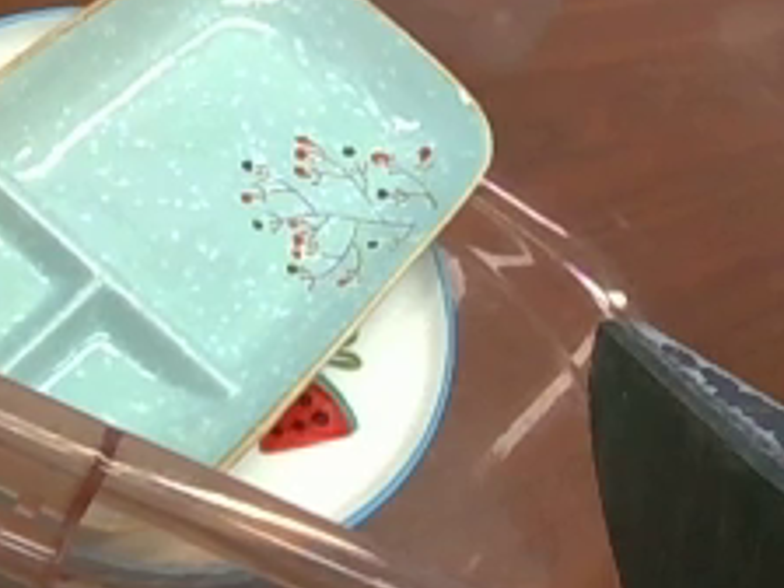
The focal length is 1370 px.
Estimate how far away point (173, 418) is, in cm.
39.8
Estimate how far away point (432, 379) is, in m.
0.449
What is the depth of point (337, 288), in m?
0.438
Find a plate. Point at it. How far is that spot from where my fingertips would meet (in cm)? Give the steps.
Where the fingertips would meet: pixel (188, 349), depth: about 14.8 cm
Plate: pixel (159, 218), depth: about 43.9 cm
Ahead = object depth - fingertip depth = 43.9 - 14.8 = 29.1 cm
Right of the fingertips: about -2.5 cm
Down from the fingertips: about 0.6 cm
Straight-line distance = sqrt(ahead^2 + right^2 + down^2) = sqrt(29.1^2 + (-2.5)^2 + 0.6^2) = 29.2 cm
